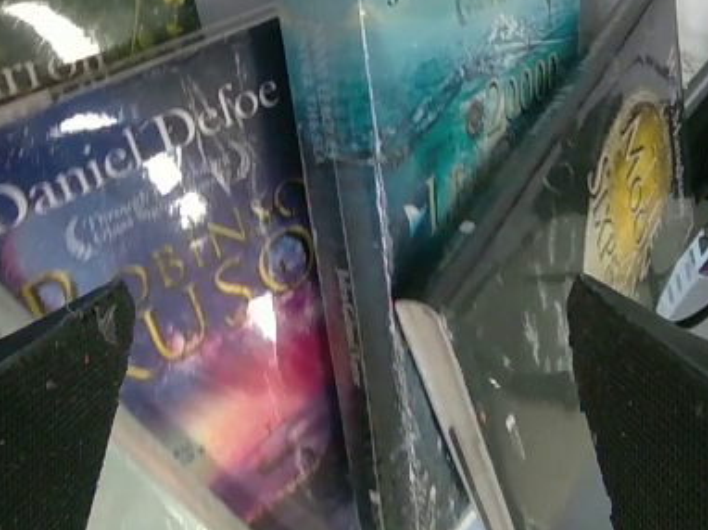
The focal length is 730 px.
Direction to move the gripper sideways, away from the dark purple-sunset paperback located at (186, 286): right.
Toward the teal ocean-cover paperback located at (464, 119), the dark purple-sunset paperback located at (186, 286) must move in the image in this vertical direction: up.
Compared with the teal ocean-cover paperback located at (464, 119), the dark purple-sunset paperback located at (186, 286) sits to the left in the photo.
